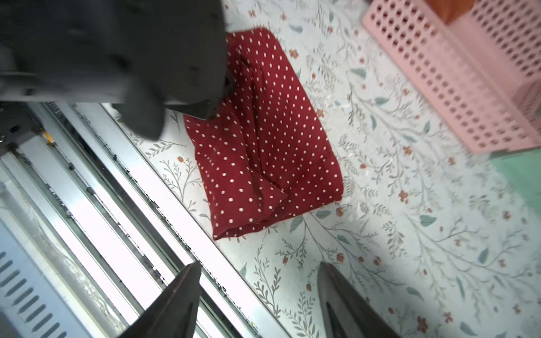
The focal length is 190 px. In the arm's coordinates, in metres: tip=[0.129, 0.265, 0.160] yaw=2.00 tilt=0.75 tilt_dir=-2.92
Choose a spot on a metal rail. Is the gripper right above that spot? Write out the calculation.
Metal rail: pixel (133, 181)
Spot straight below the gripper: (242, 242)
Error right in the picture ≈ -0.138 m
Error up in the picture ≈ 0.068 m
Picture right, in the arm's axes = (cos(yaw), sin(yaw)) = (cos(2.00), sin(2.00)) = (-0.416, 0.909)
Picture up, in the arm's axes = (-sin(yaw), cos(yaw)) = (-0.909, -0.416)
Move = error right × picture right + error up × picture up = -0.138 × (-0.416, 0.909) + 0.068 × (-0.909, -0.416) = (-0.004, -0.154) m
New position = tip + move = (0.129, 0.265) + (-0.004, -0.154) = (0.125, 0.111) m
Distance to move = √((-0.004)² + (-0.154)²) = 0.154 m
Lined up (within 0.02 m)? 0.154 ≥ 0.02, so no
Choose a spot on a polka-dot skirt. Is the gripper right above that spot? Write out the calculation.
Polka-dot skirt: pixel (263, 140)
Spot straight below the gripper: (242, 242)
Error right in the picture ≈ 0.026 m
Error up in the picture ≈ 0.131 m
Picture right, in the arm's axes = (cos(yaw), sin(yaw)) = (cos(2.00), sin(2.00)) = (-0.416, 0.909)
Picture up, in the arm's axes = (-sin(yaw), cos(yaw)) = (-0.909, -0.416)
Move = error right × picture right + error up × picture up = 0.026 × (-0.416, 0.909) + 0.131 × (-0.909, -0.416) = (-0.130, -0.031) m
New position = tip + move = (0.129, 0.265) + (-0.130, -0.031) = (-0.001, 0.234) m
Distance to move = √((-0.130)² + (-0.031)²) = 0.134 m
Lined up (within 0.02 m)? 0.134 ≥ 0.02, so no
